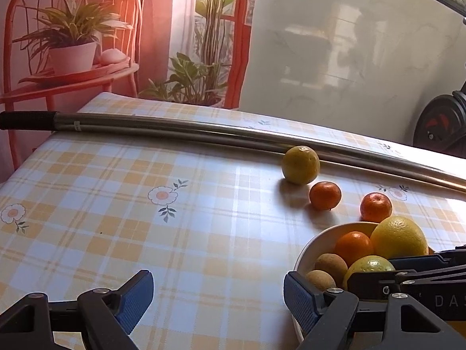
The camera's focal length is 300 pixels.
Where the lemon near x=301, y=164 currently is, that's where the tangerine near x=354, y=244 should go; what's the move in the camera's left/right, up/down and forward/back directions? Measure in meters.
left: 0.023m, then up: 0.081m, then forward: 0.090m

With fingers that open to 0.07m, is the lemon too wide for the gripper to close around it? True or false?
false

